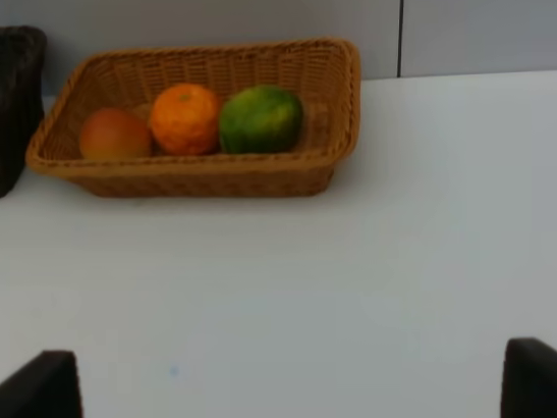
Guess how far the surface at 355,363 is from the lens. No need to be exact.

The depth is 0.44 metres.

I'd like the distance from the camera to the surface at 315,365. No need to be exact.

About 0.44 metres from the camera.

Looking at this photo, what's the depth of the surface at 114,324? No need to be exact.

Roughly 0.48 metres from the viewpoint.

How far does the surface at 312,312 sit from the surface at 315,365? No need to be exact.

I get 0.05 metres.

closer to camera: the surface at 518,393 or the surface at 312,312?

The surface at 518,393, I think.

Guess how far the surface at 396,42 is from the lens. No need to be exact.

Estimated at 0.65 metres.

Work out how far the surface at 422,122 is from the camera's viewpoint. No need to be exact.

0.62 metres or so.

